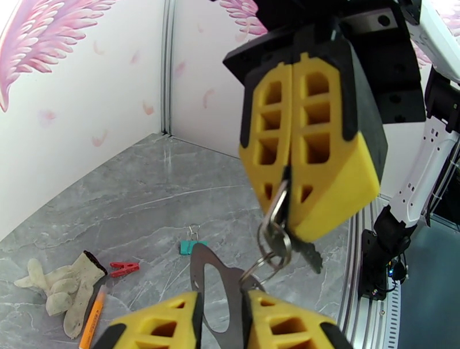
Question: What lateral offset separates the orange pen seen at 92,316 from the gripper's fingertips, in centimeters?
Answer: left 21.4 centimeters

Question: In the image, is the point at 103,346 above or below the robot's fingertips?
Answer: below

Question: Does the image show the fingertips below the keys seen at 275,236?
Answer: yes

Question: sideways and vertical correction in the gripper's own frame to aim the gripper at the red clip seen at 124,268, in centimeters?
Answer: left 18.0 centimeters, down 23.1 centimeters

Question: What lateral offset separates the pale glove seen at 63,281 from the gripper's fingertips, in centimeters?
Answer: left 27.4 centimeters

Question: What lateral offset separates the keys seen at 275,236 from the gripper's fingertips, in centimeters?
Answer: right 1.5 centimeters

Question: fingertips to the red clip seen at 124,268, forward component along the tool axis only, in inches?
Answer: 8.2 inches

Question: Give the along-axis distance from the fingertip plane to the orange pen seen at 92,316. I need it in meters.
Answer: 0.099 meters

